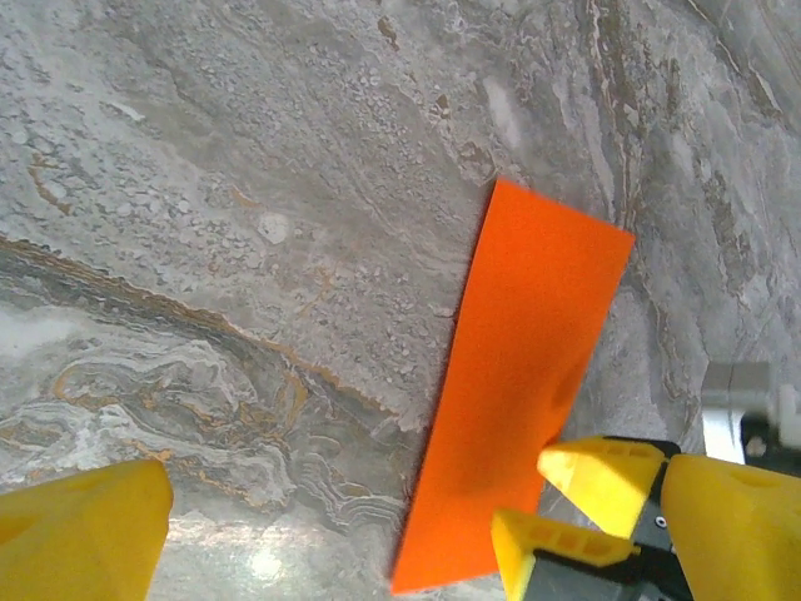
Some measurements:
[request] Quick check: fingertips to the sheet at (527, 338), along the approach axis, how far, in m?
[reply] 0.149 m
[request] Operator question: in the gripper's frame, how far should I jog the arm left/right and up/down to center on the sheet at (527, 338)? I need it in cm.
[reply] 5.8 cm to the right; 5.3 cm down
